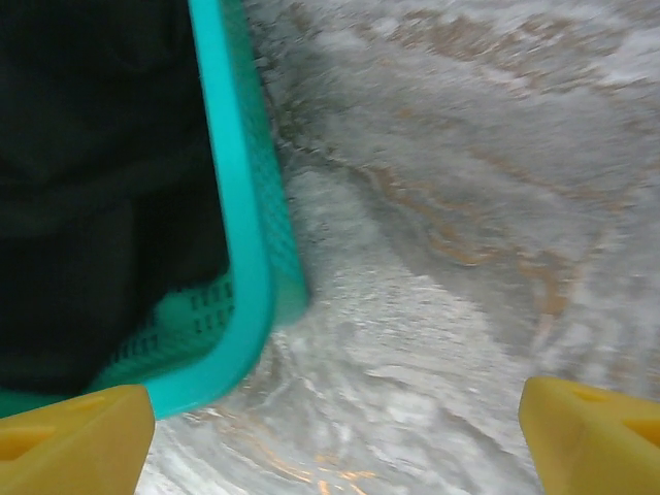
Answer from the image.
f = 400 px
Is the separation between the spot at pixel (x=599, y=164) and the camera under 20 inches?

Yes

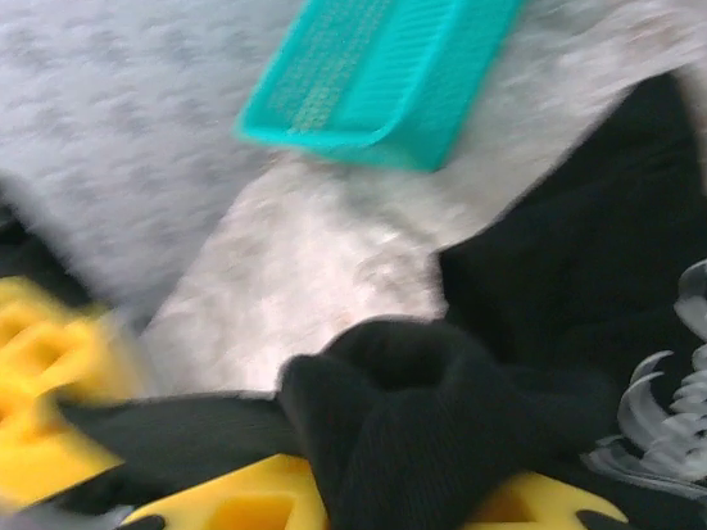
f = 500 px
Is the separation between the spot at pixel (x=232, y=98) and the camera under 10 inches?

No

